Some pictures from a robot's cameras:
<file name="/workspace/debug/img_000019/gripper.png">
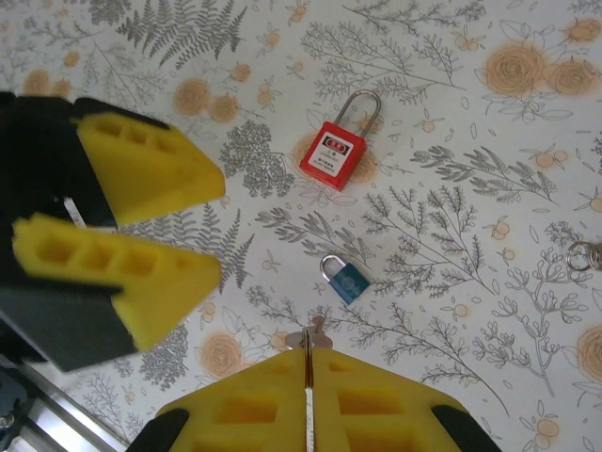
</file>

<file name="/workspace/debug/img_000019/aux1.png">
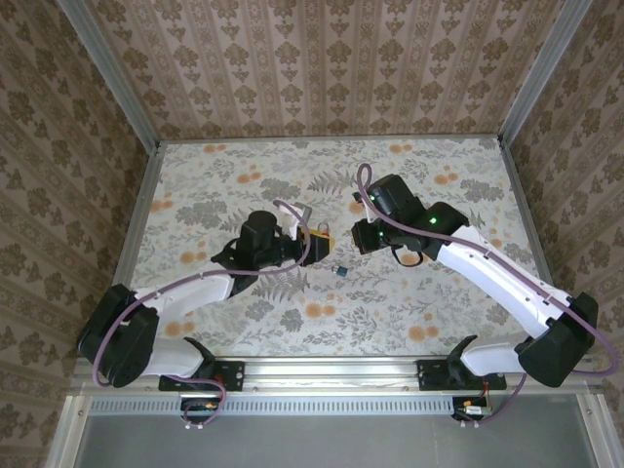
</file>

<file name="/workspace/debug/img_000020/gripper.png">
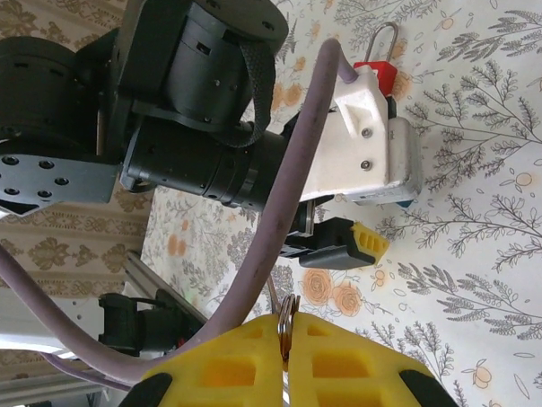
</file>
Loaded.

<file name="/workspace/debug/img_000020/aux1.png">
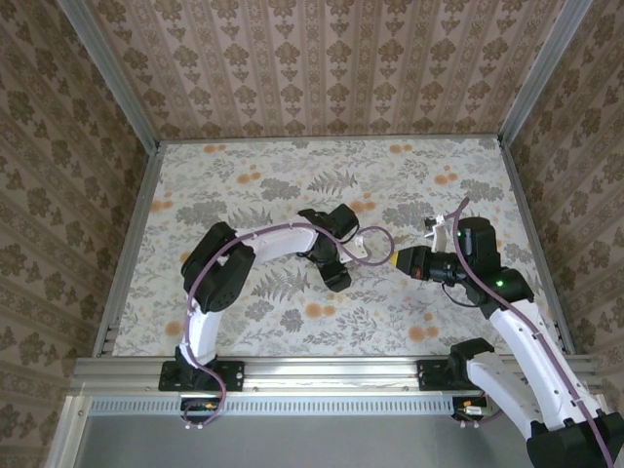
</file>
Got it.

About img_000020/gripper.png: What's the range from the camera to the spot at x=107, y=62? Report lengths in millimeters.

202 mm, roughly.

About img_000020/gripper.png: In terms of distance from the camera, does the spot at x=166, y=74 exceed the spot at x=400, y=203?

nope

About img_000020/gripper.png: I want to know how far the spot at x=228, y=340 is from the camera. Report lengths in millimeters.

Depth: 76 mm.

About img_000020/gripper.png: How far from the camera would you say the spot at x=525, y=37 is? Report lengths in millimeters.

Approximately 238 mm.

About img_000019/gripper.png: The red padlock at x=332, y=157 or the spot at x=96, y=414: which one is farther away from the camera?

The more distant is the spot at x=96, y=414.

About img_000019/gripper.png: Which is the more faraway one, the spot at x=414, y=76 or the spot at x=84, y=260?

Looks like the spot at x=414, y=76.

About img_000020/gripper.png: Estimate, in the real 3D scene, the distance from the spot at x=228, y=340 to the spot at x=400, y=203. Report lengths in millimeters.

It's about 245 mm.

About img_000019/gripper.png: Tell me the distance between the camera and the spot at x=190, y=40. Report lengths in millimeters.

379 mm.

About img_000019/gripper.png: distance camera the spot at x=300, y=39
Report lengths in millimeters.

I'd estimate 344 mm.

